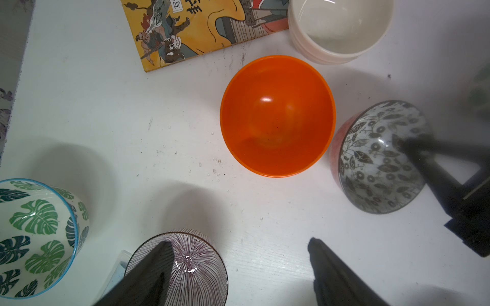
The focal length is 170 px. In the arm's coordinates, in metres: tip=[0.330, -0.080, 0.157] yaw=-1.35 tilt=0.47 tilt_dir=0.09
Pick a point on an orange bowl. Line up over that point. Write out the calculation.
Orange bowl: pixel (278, 104)
Going straight down, the gripper lands at: (235, 187)
Gap right in the picture ~ 0.053 m
Gap up in the picture ~ 0.104 m
Picture right, in the arm's axes = (cos(yaw), sin(yaw)) = (cos(-1.35), sin(-1.35)) = (0.219, -0.976)
Picture up, in the arm's axes = (-sin(yaw), cos(yaw)) = (0.976, 0.219)
Move = gap right * picture right + gap up * picture up = 0.053 * (0.219, -0.976) + 0.104 * (0.976, 0.219) = (0.113, -0.029) m
New position = tip + move = (0.330, -0.080) + (0.113, -0.029) = (0.443, -0.109) m
Distance to move = sqrt(0.113**2 + (-0.029)**2) = 0.117 m
Lined up already (within 0.02 m)? 0.117 >= 0.02, so no
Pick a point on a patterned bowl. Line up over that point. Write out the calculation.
Patterned bowl: pixel (380, 181)
Going straight down, the gripper lands at: (235, 187)
Gap right in the picture ~ 0.186 m
Gap up in the picture ~ 0.013 m
Picture right, in the arm's axes = (cos(yaw), sin(yaw)) = (cos(-1.35), sin(-1.35)) = (0.219, -0.976)
Picture up, in the arm's axes = (-sin(yaw), cos(yaw)) = (0.976, 0.219)
Move = gap right * picture right + gap up * picture up = 0.186 * (0.219, -0.976) + 0.013 * (0.976, 0.219) = (0.053, -0.179) m
New position = tip + move = (0.330, -0.080) + (0.053, -0.179) = (0.383, -0.259) m
Distance to move = sqrt(0.053**2 + (-0.179)**2) = 0.187 m
Lined up already (within 0.02 m)? 0.187 >= 0.02, so no
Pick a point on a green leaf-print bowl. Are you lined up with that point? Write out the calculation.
Green leaf-print bowl: pixel (41, 236)
Going straight down, the gripper lands at: (235, 187)
Gap right in the picture ~ -0.254 m
Gap up in the picture ~ -0.056 m
Picture right, in the arm's axes = (cos(yaw), sin(yaw)) = (cos(-1.35), sin(-1.35)) = (0.219, -0.976)
Picture up, in the arm's axes = (-sin(yaw), cos(yaw)) = (0.976, 0.219)
Move = gap right * picture right + gap up * picture up = -0.254 * (0.219, -0.976) + (-0.056) * (0.976, 0.219) = (-0.110, 0.236) m
New position = tip + move = (0.330, -0.080) + (-0.110, 0.236) = (0.220, 0.156) m
Distance to move = sqrt((-0.110)**2 + 0.236**2) = 0.260 m
Lined up (within 0.02 m)? 0.260 >= 0.02, so no
